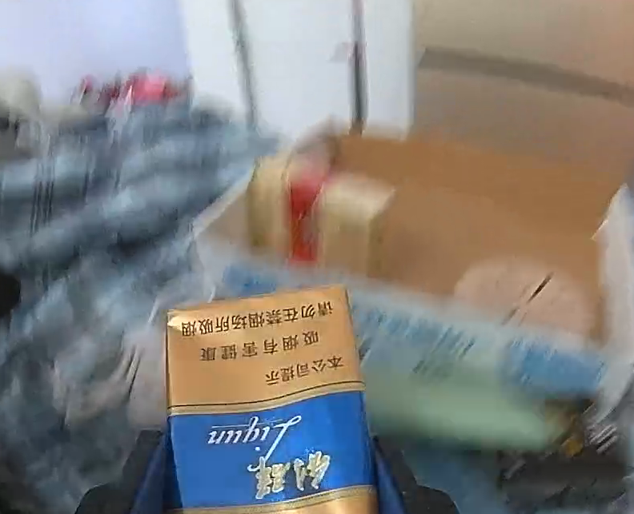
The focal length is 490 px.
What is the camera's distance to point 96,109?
558 mm

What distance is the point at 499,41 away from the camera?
0.91 metres

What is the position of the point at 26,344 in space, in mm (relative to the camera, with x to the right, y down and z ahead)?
(-157, 44, 230)

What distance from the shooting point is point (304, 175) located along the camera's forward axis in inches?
10.96

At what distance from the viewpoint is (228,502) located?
0.10 metres

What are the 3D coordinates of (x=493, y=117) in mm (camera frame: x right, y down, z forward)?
(388, -310, 1002)

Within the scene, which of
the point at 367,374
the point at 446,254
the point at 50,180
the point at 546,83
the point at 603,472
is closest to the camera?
the point at 603,472

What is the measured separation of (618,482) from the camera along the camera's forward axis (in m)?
0.15

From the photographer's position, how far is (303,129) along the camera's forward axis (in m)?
1.76

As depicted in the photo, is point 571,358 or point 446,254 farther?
point 446,254

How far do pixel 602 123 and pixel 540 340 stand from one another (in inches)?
36.53

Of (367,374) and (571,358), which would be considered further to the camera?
(367,374)

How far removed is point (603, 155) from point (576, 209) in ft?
2.51

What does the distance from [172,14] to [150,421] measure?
11.955 ft

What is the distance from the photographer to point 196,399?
0.382 feet

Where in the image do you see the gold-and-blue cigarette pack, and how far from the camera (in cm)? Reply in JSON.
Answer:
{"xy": [271, 464], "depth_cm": 10.4}

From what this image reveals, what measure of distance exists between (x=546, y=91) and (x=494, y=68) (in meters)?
0.12

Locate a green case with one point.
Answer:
(455, 409)

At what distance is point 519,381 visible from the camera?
216 millimetres
